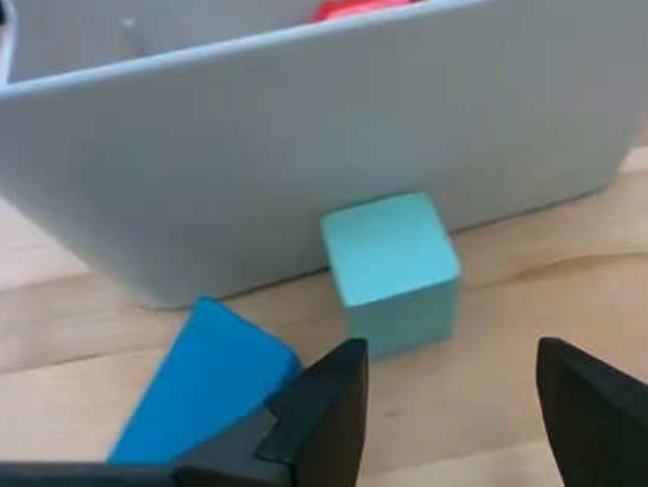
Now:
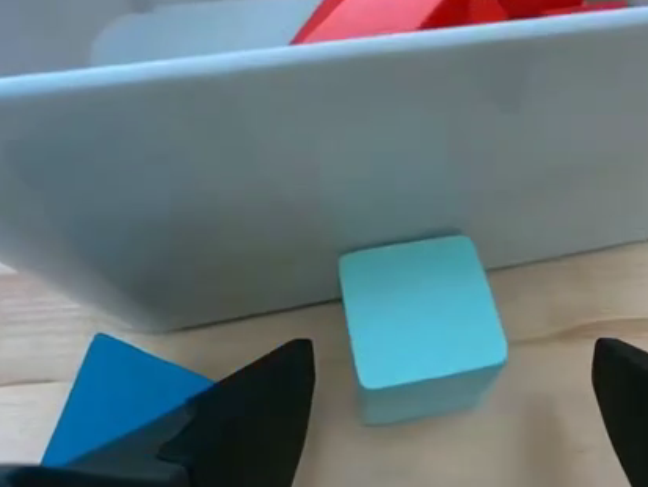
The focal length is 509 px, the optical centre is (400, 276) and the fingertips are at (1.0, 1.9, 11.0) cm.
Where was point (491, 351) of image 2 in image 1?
[445, 268]
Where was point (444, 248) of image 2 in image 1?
[406, 203]
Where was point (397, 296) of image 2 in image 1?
[370, 240]
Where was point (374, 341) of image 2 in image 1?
[355, 273]
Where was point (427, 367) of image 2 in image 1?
[396, 287]
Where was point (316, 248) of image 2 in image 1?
[302, 210]
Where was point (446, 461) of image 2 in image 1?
[427, 381]
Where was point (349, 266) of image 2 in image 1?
[329, 224]
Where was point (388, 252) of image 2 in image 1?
[360, 210]
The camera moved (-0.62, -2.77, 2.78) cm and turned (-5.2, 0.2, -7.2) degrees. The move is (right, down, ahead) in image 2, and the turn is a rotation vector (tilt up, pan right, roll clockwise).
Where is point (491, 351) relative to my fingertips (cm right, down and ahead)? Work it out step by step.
Match in image 1: (445, 268)
Lens distortion: small
With the camera's turn undone = (445, 268) rotated by (5.2, -0.2, 7.2) degrees = (447, 227)
Parallax in y = 227 - 351 = -124 px
Pixels from centre = 227 - 276 = -49 px
Depth = (focal length × move down - pixels from centre × move ahead) / parallax = (509 × (-2.77) - (-49) × 2.78) / (-124) = (-1409.93 - (-136.22)) / (-124) = -1273.71 / (-124) = 10.3 cm
Right of the camera = (x - centre x) × depth / focal length = (491 - 400) × 10.3 / 509 = 1.8 cm
Down from the camera = (y - centre y) × depth / focal length = (351 - 276) × 10.3 / 509 = 1.5 cm
From the fingertips = (right, down, depth) - fingertips = (1.8, 1.5, 10.3) - (1.0, 1.9, 11.0) = (0.8, -0.4, -0.7) cm
Between the fingers? yes
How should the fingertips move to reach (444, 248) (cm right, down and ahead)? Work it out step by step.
Match in image 1: (406, 203)
Lens distortion: small
With the camera's turn undone = (406, 203) rotated by (5.2, -0.2, 7.2) degrees = (417, 156)
Parallax in y = 156 - 248 = -92 px
Pixels from centre = 156 - 276 = -120 px
Depth = (focal length × move down - pixels from centre × move ahead) / parallax = (509 × (-2.77) - (-120) × 2.78) / (-92) = (-1409.93 - (-333.6)) / (-92) = -1076.33 / (-92) = 11.7 cm
Right of the camera = (x - centre x) × depth / focal length = (444 - 400) × 11.7 / 509 = 1.0 cm
Down from the camera = (y - centre y) × depth / focal length = (248 - 276) × 11.7 / 509 = -0.6 cm
From the fingertips = (right, down, depth) - fingertips = (1.0, -0.6, 11.7) - (1.0, 1.9, 11.0) = (0.0, -2.5, 0.7) cm
Between the fingers? no
